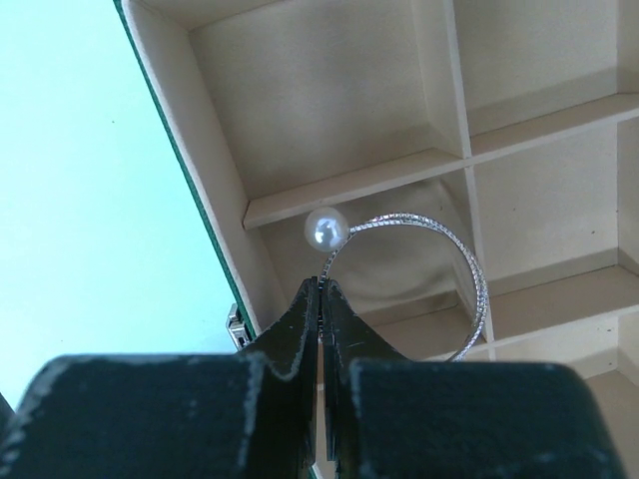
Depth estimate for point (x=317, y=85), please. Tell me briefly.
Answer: It's roughly 0.147 m from the lens.
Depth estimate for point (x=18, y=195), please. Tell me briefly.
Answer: It's roughly 0.158 m from the lens.
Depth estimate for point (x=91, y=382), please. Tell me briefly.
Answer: It's roughly 0.033 m from the lens.
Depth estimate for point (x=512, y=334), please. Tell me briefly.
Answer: It's roughly 0.162 m from the lens.
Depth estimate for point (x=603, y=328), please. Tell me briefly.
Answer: It's roughly 0.200 m from the lens.
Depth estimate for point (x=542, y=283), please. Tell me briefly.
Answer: It's roughly 0.187 m from the lens.
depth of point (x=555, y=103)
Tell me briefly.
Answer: Somewhere near 0.156 m.
